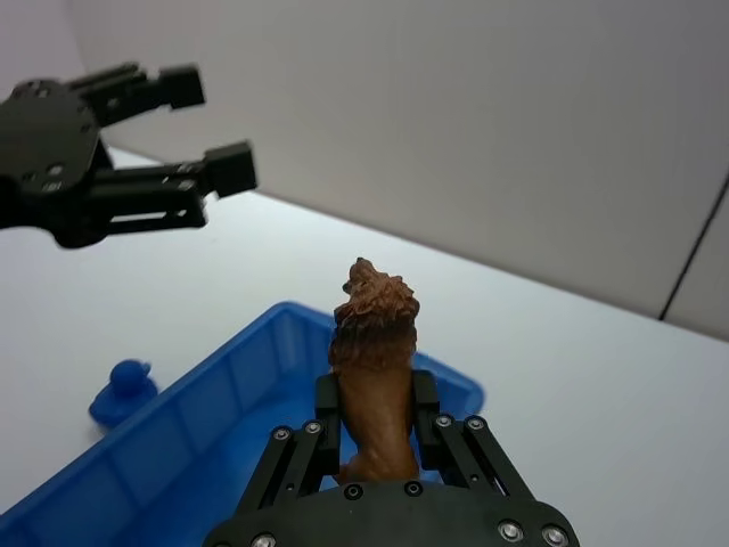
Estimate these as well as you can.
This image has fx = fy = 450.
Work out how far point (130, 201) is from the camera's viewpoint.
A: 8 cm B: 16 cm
B
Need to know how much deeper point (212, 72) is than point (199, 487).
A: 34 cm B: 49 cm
A
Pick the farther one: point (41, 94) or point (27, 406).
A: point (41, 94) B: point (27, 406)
B
